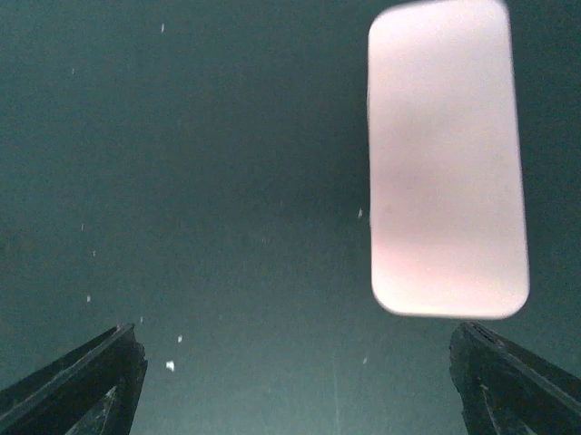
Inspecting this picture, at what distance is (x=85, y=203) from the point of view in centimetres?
26.5

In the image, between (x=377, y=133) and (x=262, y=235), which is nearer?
(x=377, y=133)

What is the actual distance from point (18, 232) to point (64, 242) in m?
0.048

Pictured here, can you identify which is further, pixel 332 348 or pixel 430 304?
pixel 332 348

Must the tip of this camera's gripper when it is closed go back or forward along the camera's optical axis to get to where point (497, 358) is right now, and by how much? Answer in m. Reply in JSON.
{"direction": "back", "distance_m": 0.023}

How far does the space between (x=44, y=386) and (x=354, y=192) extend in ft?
0.582

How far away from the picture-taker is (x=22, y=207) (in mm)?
282

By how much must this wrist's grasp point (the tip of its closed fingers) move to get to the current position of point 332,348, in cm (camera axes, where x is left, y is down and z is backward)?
(-2.3, 4.1, -10.6)

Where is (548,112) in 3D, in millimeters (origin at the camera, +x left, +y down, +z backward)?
(-142, -58, -191)

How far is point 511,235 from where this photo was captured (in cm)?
15.7

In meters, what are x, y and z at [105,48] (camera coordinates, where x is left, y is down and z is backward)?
(0.146, -0.137, -0.283)

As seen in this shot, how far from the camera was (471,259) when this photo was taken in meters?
0.160

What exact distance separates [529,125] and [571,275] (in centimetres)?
8.2

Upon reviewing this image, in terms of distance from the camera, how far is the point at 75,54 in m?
0.291

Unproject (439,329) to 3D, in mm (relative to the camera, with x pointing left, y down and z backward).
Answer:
(-82, 59, -189)

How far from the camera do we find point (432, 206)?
16.8 centimetres

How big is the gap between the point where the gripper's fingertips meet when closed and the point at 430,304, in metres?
0.093

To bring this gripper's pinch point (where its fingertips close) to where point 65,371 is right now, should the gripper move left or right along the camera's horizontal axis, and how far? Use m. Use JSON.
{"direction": "left", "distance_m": 0.044}

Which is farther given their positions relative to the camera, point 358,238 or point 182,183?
point 182,183

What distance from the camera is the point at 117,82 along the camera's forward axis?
0.274m

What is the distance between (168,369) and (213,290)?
5.9cm

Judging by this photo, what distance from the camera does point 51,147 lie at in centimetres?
28.3

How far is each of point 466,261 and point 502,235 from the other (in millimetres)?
20

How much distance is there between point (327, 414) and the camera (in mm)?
197

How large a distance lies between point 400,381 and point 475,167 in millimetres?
117

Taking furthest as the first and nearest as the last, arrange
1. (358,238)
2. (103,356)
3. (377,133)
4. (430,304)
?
(358,238) > (377,133) > (430,304) > (103,356)

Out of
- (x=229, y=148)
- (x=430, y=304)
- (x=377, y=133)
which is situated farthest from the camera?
(x=229, y=148)
